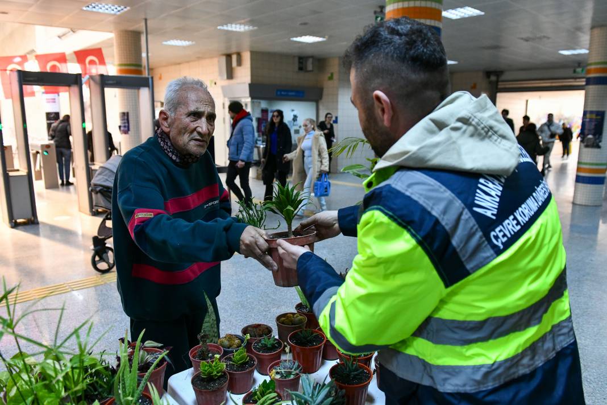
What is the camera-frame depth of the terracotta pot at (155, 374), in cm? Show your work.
Edges: (153, 347), (148, 392)
True size across the line of sight ≈ 14.0 cm
Size in pixels = √((153 − 148)² + (392 − 347)²) = 45 px
Focal length ≈ 450 px
Depth = focal length × true size ÷ size in pixels = 450 × 14.0 ÷ 45 = 140.0 cm
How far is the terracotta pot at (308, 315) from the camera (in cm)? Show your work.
Edges: (299, 302), (315, 329)
True size across the line of sight ≈ 12.8 cm
Size in pixels = √((315 − 299)² + (329 − 302)²) = 31 px
Depth = focal length × true size ÷ size in pixels = 450 × 12.8 ÷ 31 = 185.8 cm
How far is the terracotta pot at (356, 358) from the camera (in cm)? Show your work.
Edges: (337, 355), (373, 358)
True size across the line of sight ≈ 12.1 cm
Size in pixels = √((373 − 337)² + (358 − 355)²) = 36 px
Depth = focal length × true size ÷ size in pixels = 450 × 12.1 ÷ 36 = 151.2 cm
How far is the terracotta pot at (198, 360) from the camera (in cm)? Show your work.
Edges: (192, 367), (221, 347)
True size across the line of sight ≈ 12.5 cm
Size in pixels = √((221 − 192)² + (367 − 347)²) = 35 px
Depth = focal length × true size ÷ size in pixels = 450 × 12.5 ÷ 35 = 160.7 cm
